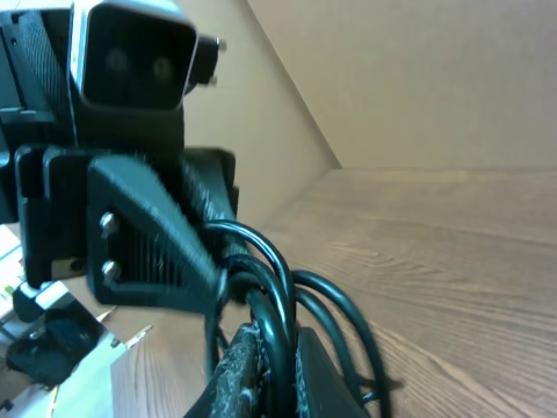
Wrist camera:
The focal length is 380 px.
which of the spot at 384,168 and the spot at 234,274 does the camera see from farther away the spot at 384,168
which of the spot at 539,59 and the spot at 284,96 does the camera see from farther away the spot at 284,96
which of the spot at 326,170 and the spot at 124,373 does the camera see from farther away the spot at 326,170
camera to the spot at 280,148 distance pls approx. 1.09 m
